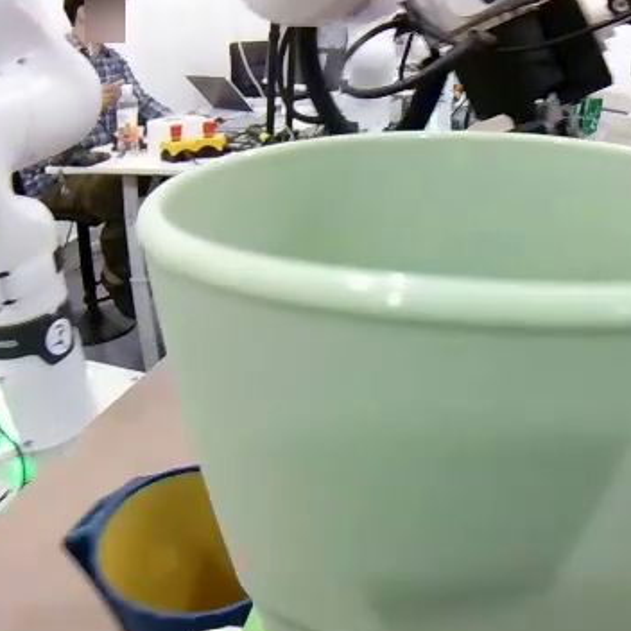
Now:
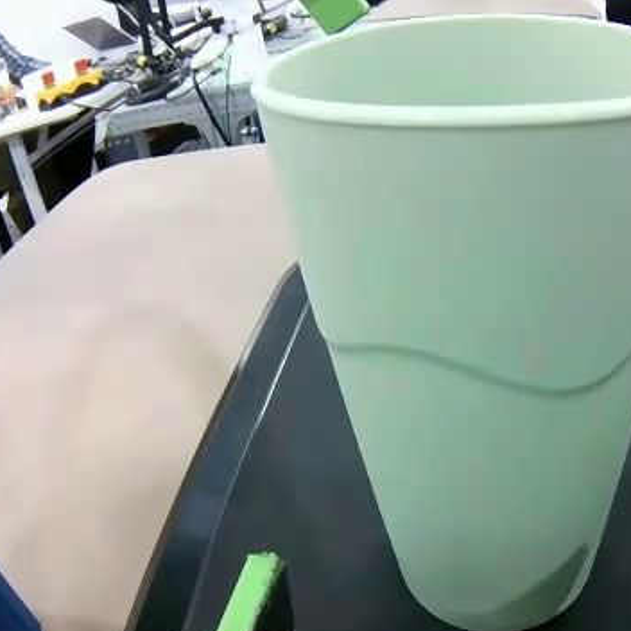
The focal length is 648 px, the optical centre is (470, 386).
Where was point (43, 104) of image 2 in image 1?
[166, 155]
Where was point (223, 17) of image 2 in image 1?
[356, 122]
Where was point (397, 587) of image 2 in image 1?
out of view
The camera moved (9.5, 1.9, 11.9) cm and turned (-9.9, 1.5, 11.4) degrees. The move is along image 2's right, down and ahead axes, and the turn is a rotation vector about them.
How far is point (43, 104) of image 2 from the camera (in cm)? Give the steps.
Match in image 1: (166, 155)
Lens distortion: too large to triangulate
Depth by eye ≈ 131.0 cm
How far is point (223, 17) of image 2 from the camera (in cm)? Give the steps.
Match in image 1: (356, 122)
Lens distortion: too large to triangulate
Depth by eye ≈ 122.8 cm
